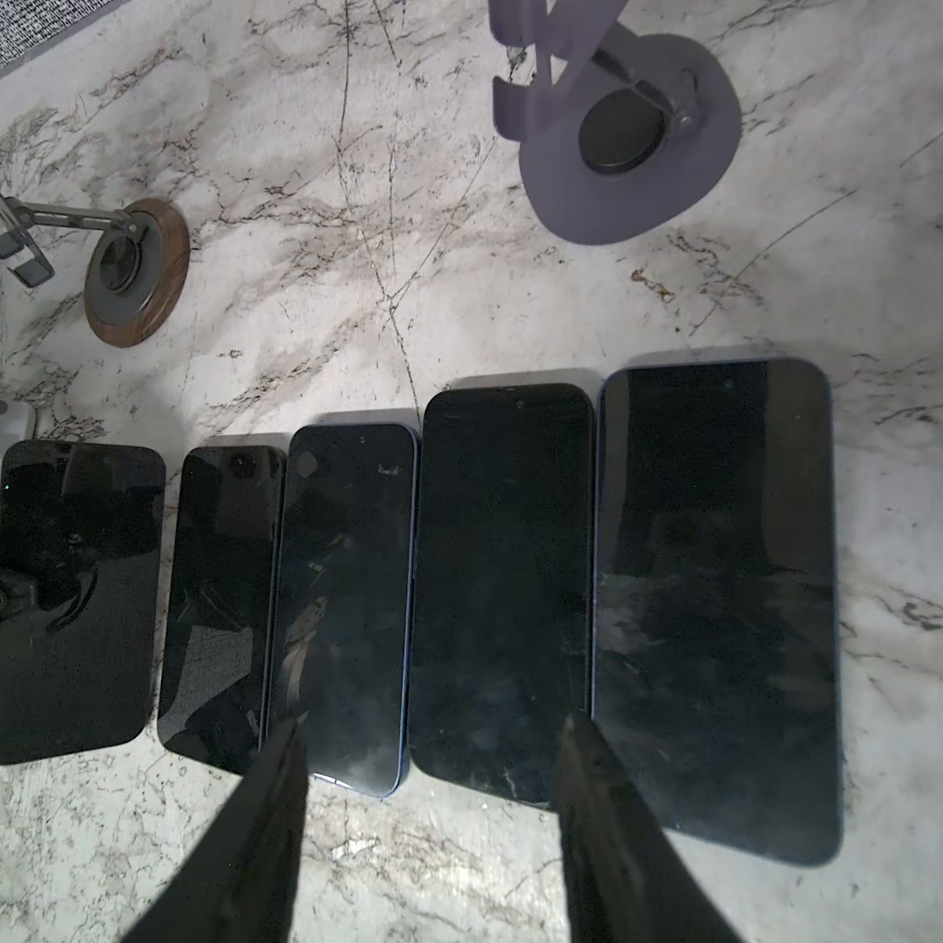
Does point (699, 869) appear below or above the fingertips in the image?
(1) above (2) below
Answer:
(2) below
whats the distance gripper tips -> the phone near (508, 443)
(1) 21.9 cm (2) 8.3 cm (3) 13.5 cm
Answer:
(3) 13.5 cm
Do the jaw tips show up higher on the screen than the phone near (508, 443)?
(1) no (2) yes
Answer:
(1) no
